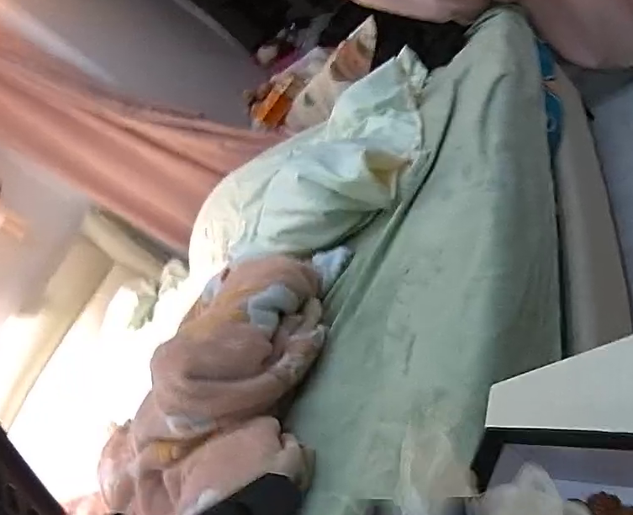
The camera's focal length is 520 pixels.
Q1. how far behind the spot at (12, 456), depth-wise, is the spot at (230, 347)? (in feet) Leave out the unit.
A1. 1.1

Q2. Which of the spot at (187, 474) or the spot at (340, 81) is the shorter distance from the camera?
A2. spot at (187, 474)

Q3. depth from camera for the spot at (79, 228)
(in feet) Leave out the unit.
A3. 7.8

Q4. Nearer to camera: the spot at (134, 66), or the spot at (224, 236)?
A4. spot at (224, 236)

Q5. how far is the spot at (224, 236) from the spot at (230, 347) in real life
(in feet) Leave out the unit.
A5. 3.9

